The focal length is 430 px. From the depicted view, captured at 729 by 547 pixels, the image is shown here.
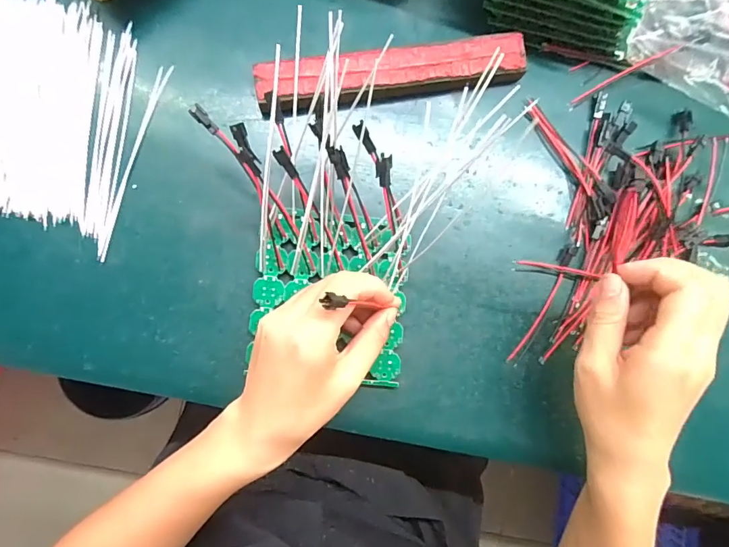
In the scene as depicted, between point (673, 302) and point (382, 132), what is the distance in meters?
0.22

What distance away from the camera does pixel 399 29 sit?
1.114ft

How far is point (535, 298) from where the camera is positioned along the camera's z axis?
0.33 meters

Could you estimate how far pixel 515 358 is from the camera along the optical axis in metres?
0.32

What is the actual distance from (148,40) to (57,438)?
109.2cm

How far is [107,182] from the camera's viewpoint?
12.16 inches

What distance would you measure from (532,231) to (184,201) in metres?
0.26

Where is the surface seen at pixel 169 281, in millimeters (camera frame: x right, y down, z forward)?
(-140, 6, 310)

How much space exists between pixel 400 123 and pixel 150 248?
0.673 ft

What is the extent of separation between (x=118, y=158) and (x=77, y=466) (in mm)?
1088

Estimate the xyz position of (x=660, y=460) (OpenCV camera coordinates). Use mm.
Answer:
(174, 110, 250)

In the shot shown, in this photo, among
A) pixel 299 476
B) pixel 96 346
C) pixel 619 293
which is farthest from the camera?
pixel 299 476

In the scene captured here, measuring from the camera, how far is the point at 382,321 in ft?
0.93

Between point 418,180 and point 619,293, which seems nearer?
point 619,293

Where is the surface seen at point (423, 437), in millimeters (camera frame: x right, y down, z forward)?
(44, 122, 314)

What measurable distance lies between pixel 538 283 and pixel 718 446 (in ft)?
0.60

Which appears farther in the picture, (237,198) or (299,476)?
(299,476)

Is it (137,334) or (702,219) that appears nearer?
(137,334)

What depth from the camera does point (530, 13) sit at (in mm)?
323

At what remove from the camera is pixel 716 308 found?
233 mm

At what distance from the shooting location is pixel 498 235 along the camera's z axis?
33.2 centimetres

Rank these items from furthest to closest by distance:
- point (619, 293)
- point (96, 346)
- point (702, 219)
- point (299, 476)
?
1. point (299, 476)
2. point (702, 219)
3. point (96, 346)
4. point (619, 293)

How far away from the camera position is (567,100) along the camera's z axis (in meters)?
0.34
